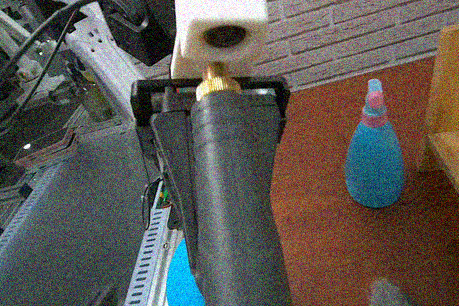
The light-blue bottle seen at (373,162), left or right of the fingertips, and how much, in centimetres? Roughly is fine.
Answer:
Measured sideways from the fingers, the position of the light-blue bottle seen at (373,162) is 17 centimeters right.
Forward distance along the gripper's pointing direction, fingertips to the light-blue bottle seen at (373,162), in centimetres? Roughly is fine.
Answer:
Projected onto the approach axis, the distance from the fingertips to the light-blue bottle seen at (373,162) comes to 27 centimeters.
